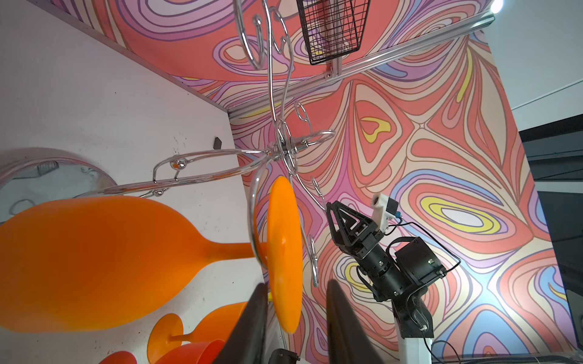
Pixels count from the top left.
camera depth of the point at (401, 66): 73 cm
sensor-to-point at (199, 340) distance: 32 cm
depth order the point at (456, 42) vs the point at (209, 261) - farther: the point at (456, 42)
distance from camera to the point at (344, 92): 77 cm
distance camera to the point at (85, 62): 35 cm
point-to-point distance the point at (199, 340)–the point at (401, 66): 91 cm
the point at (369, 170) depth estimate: 75 cm
